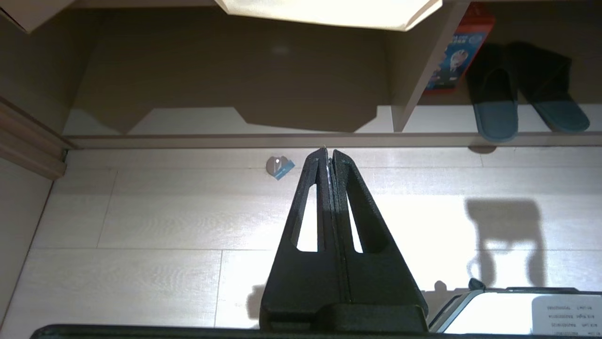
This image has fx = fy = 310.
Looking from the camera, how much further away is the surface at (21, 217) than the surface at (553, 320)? about 29.0 cm
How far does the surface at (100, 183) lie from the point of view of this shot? about 75.1 cm
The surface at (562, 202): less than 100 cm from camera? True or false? true
